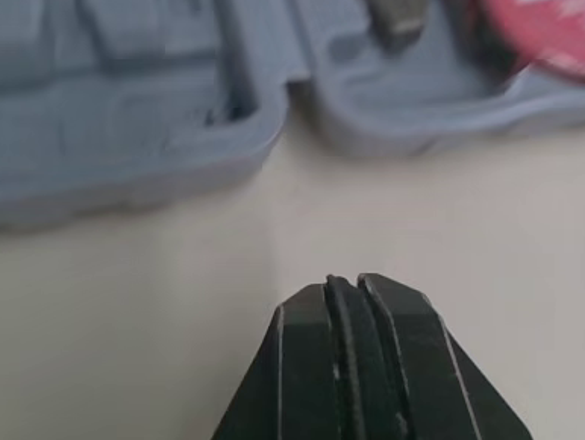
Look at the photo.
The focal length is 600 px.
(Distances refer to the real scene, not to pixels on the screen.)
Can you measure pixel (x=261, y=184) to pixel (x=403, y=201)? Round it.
~4 cm
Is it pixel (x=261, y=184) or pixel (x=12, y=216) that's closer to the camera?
Pixel (x=12, y=216) is the nearer one.
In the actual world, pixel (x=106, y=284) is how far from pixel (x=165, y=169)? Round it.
Around 3 cm.
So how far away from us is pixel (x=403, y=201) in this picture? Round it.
Roughly 15 cm from the viewpoint.
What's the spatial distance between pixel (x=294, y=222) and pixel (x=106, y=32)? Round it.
approx 6 cm
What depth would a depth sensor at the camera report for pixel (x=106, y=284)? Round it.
Close to 14 cm.
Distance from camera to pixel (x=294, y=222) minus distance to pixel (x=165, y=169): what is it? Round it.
Approximately 2 cm.
